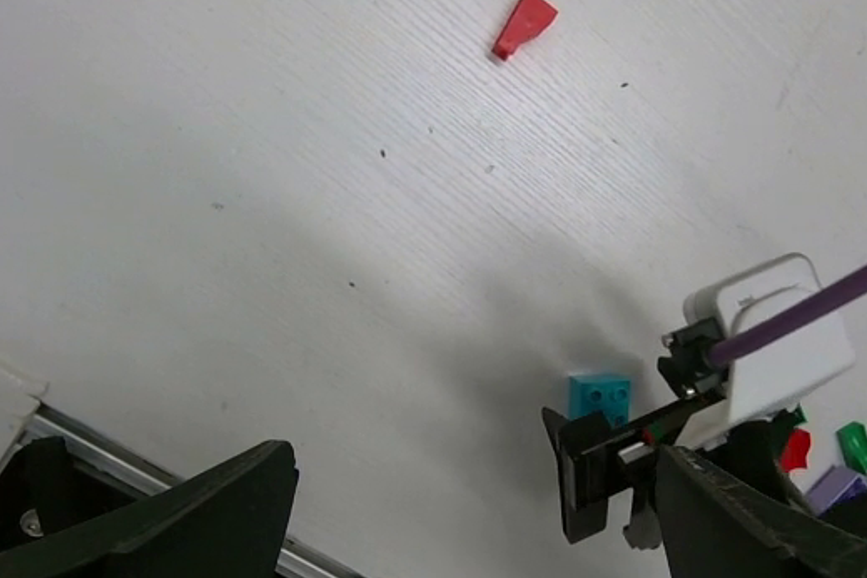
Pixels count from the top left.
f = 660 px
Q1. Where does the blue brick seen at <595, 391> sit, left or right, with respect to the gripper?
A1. Right!

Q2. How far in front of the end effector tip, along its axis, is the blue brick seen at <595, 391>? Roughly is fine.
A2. Roughly 16cm.

